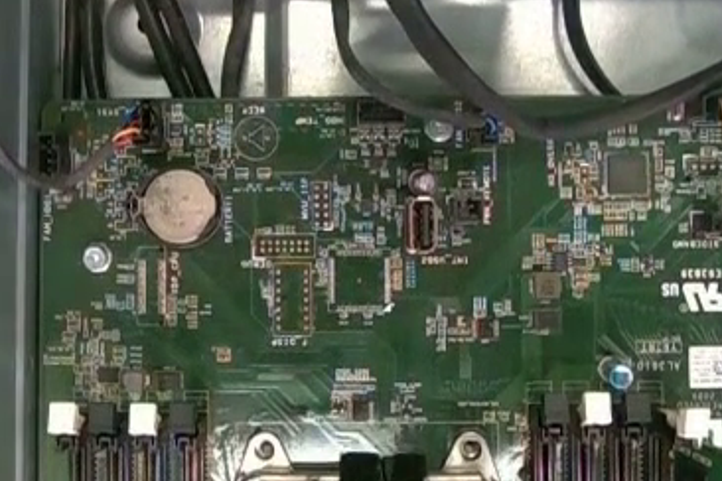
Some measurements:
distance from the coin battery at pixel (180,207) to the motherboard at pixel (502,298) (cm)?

9.0 centimeters

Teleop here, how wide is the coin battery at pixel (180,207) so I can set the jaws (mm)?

22 millimeters

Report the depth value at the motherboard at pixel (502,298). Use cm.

21.4 centimeters

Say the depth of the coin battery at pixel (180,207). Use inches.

8.3 inches

